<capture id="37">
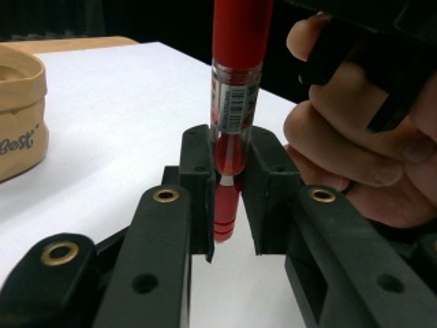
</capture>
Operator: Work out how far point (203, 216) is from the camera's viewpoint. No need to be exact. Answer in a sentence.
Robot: It's about 84 millimeters away.
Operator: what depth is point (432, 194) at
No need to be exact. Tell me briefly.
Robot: Somewhere near 136 millimeters.
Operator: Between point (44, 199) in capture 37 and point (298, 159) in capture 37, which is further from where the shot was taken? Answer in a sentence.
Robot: The more distant is point (44, 199) in capture 37.
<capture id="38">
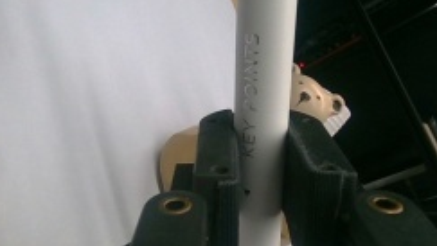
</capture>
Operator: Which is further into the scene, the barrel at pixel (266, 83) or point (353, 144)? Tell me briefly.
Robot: Point (353, 144), I'd say.
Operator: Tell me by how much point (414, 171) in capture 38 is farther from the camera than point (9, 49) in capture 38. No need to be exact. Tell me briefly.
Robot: by 1329 millimeters
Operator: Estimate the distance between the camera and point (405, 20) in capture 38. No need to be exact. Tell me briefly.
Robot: Roughly 1890 millimeters.
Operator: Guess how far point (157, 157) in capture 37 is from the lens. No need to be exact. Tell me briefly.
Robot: Somewhere near 291 millimeters.
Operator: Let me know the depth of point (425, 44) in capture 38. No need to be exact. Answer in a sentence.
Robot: The camera is 1781 millimeters from point (425, 44) in capture 38.
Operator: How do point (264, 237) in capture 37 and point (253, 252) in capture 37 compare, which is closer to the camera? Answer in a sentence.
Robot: Point (264, 237) in capture 37 is closer.
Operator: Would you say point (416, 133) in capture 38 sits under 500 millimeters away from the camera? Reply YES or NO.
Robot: NO
